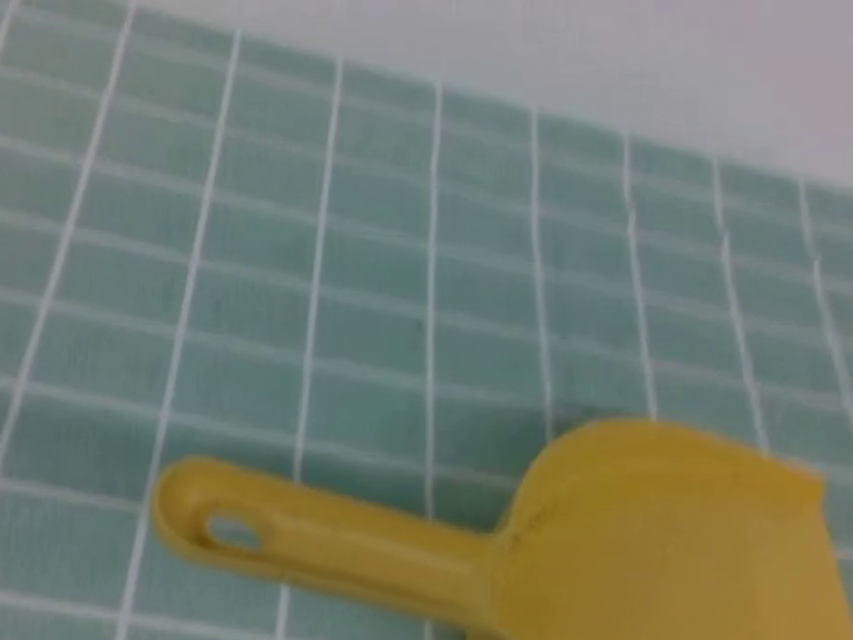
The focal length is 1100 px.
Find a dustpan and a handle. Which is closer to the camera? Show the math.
Dustpan: at (657, 549), depth ≈ 43.5 cm
Handle: at (233, 518), depth ≈ 32.3 cm
Depths: 32.3 < 43.5
Answer: handle
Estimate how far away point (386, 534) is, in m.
0.333
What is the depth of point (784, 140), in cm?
60.5
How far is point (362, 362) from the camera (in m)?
0.457
